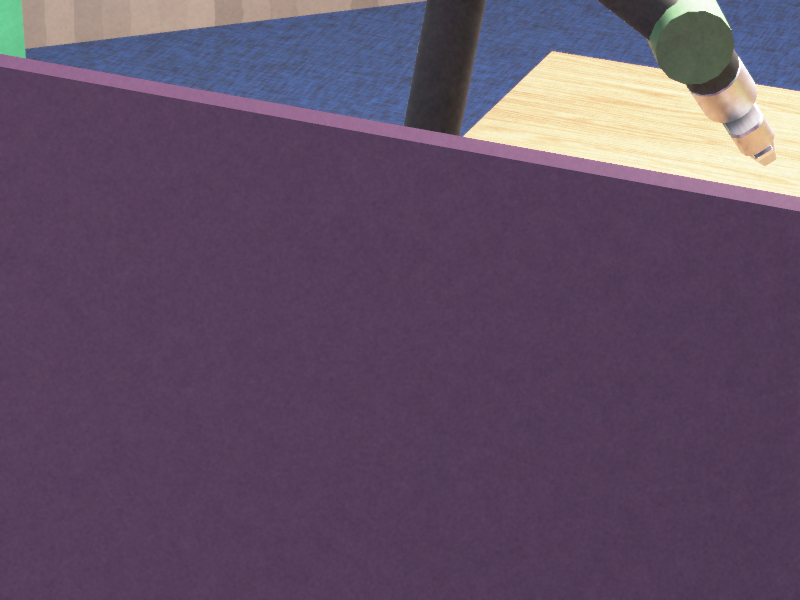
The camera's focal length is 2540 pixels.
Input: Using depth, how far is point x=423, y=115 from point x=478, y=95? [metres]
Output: About 2.51 m.
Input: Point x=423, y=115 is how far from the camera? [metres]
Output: About 2.67 m.
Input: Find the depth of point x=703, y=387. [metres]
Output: About 1.65 m.
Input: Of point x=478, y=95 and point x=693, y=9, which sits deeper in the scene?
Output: Point x=478, y=95.
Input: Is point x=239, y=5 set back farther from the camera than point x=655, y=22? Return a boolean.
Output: True
